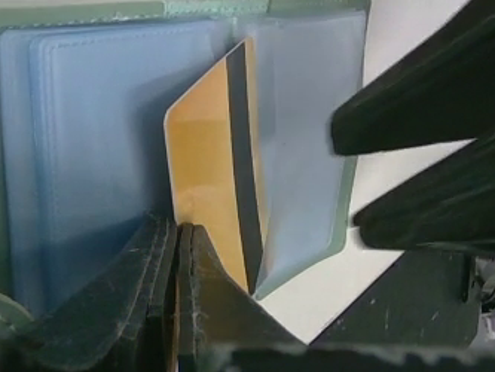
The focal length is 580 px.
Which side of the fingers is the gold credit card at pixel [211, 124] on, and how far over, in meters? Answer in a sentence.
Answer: The left/right gap between the gripper fingers and the gold credit card at pixel [211, 124] measures 0.011m to the right.
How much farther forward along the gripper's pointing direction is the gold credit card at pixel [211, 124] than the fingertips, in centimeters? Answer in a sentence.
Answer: The forward offset of the gold credit card at pixel [211, 124] from the gripper's fingertips along the approach axis is 2.4cm.
